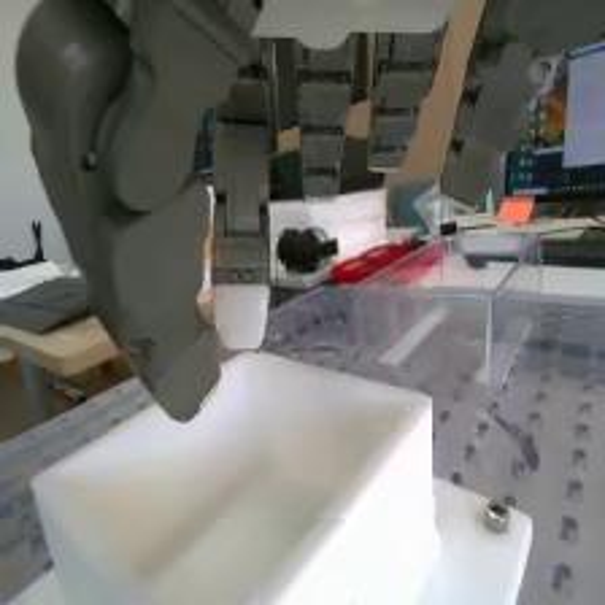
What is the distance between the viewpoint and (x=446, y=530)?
158 millimetres

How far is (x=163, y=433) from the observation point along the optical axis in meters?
0.161

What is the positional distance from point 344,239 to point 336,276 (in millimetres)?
396

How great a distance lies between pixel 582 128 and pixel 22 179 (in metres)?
3.080

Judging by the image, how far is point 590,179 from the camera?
0.882 metres

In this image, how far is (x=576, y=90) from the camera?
89.3cm

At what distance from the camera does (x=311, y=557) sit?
3.69 inches

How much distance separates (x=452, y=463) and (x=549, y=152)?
3.197 ft

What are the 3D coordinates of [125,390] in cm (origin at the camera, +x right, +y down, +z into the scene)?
(-17.4, 6.5, 35.5)

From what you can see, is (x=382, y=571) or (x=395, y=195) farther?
(x=395, y=195)

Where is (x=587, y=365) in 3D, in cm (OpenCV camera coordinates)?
(21.7, 3.8, 28.3)

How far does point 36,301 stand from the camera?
2.708 feet

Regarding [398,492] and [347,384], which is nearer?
[398,492]

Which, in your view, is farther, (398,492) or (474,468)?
(474,468)

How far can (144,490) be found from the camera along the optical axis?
0.152 m

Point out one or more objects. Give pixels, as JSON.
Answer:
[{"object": "white container", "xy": [271, 474]}, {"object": "clear plastic box", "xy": [465, 303]}]

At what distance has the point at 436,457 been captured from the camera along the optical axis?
217 mm

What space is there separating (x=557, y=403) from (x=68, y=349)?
2.116 feet
